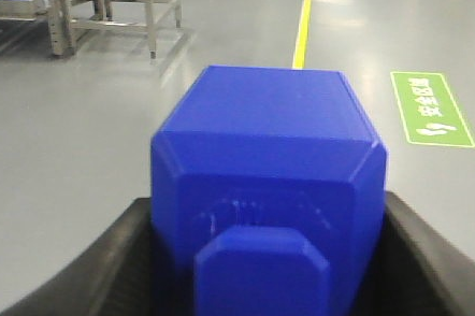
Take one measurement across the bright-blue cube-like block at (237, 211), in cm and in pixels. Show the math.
Physical span ≈ 4.8 cm
Opposite edges: (151, 207), (384, 218)
Span in pixels = √((384 − 151)² + (218 − 207)²) = 233 px
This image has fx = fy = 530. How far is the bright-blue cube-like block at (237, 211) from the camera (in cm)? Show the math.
Distance from the camera = focal length × physical span / span in pixels = 530 × 4.8 / 233 = 10.9 cm
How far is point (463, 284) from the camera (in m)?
0.083
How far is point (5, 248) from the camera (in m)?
1.583
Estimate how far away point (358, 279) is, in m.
0.107
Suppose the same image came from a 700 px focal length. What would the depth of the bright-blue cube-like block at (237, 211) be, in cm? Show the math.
Distance from the camera = focal length × physical span / span in pixels = 700 × 4.8 / 233 = 14.4 cm
